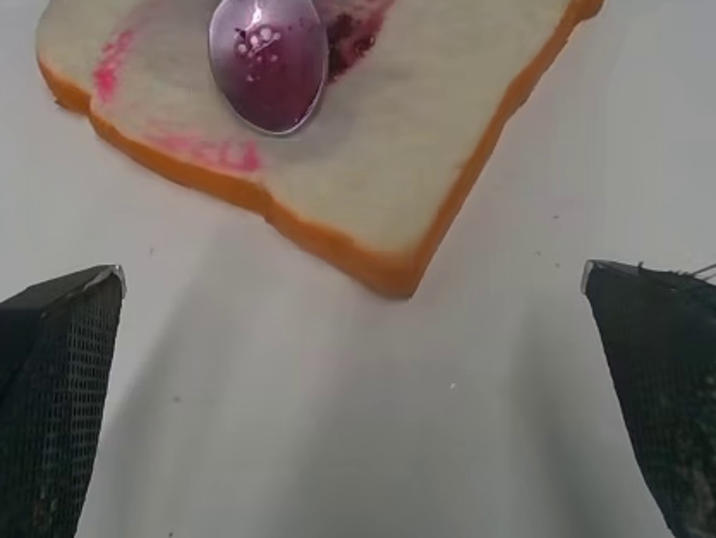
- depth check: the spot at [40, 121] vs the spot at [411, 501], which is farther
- The spot at [40, 121].
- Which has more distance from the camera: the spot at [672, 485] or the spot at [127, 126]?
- The spot at [127, 126].
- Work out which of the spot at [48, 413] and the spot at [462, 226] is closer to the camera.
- The spot at [48, 413].
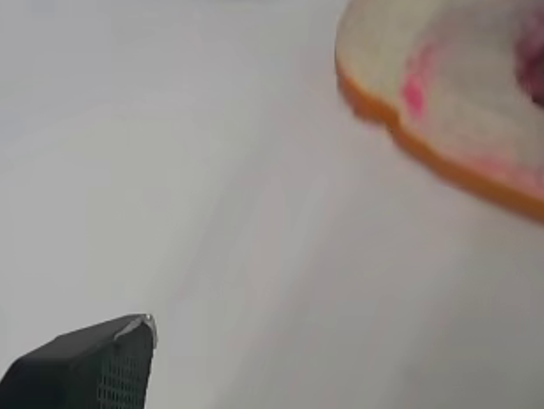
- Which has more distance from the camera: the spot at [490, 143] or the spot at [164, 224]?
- The spot at [164, 224].
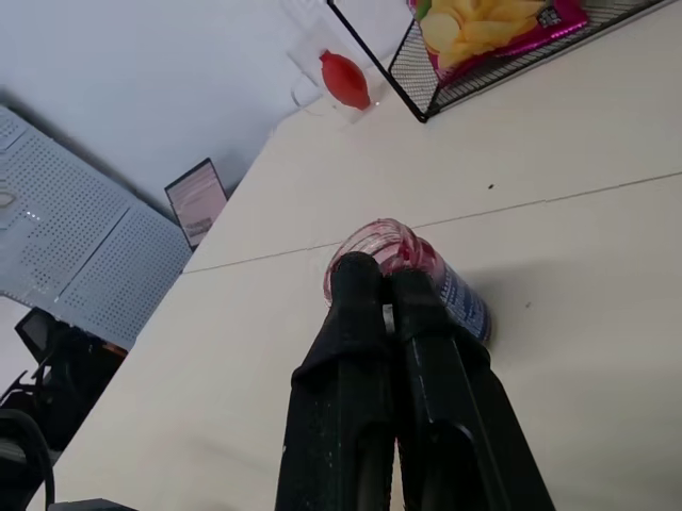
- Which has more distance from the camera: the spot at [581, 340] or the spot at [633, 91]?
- The spot at [633, 91].
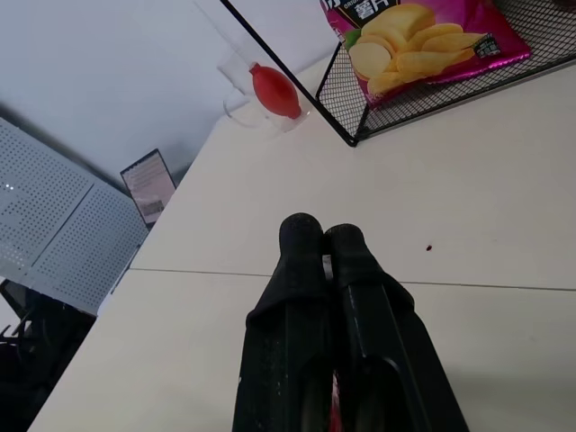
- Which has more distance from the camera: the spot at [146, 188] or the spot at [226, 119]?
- The spot at [146, 188].
